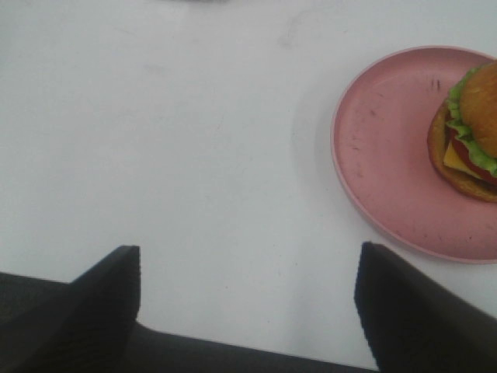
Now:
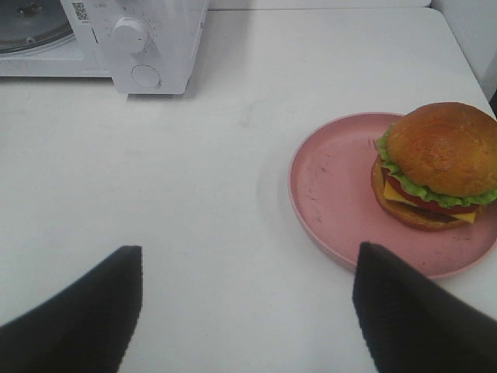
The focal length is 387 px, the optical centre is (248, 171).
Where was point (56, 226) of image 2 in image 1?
[69, 148]
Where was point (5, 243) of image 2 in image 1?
[16, 162]
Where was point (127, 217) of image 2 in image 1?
[146, 146]
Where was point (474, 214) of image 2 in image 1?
out of view
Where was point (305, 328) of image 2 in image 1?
[329, 294]
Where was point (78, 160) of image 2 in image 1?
[92, 70]
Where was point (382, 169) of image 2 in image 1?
[447, 127]
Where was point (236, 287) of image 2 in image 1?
[260, 241]
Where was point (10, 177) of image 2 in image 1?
[18, 83]
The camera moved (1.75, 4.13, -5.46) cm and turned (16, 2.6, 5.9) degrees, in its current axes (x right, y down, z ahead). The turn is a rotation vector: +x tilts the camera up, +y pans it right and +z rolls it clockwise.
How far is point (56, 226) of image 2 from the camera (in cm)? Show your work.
Same point in image 1: (69, 148)
Lens distortion: small
With the camera's turn undone = (69, 148) rotated by (-16, -2.6, -5.9) degrees = (46, 279)
Parallax in y = 279 − 226 = 53 px
Pixels from centre = 279 − 171 = 108 px
Depth = (focal length × move down − pixels from centre × move ahead) / parallax = (387 × 4.13 − 108 × (-5.46)) / 53 = (1598.31 − (-589.68)) / 53 = 2187.99 / 53 = 41.3 cm
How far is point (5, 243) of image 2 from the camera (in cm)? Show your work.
Same point in image 1: (16, 162)
Lens distortion: small
With the camera's turn undone = (16, 162) rotated by (-16, -2.6, -5.9) degrees = (-13, 301)
Parallax in y = 301 − 243 = 58 px
Pixels from centre = 301 − 171 = 130 px
Depth = (focal length × move down − pixels from centre × move ahead) / parallax = (387 × 4.13 − 130 × (-5.46)) / 58 = (1598.31 − (-709.8)) / 58 = 2308.11 / 58 = 39.8 cm
